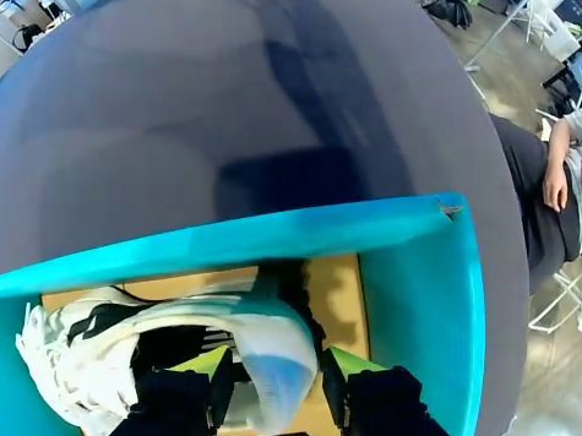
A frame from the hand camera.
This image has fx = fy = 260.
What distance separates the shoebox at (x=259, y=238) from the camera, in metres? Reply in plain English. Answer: In camera coordinates, the shoebox at (x=259, y=238) has a depth of 0.08 metres.
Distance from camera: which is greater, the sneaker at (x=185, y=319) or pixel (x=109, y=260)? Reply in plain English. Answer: In this photo, of the sneaker at (x=185, y=319) and pixel (x=109, y=260), the more distant one is the sneaker at (x=185, y=319).
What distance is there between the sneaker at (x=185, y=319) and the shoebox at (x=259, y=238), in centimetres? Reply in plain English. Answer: The straight-line distance between the sneaker at (x=185, y=319) and the shoebox at (x=259, y=238) is 7 centimetres.
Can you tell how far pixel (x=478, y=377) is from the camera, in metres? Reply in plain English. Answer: The camera sees pixel (x=478, y=377) at a depth of 0.07 metres.
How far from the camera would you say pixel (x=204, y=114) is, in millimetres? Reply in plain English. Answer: The range from the camera to pixel (x=204, y=114) is 236 millimetres.
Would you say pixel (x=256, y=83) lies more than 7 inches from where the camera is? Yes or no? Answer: Yes
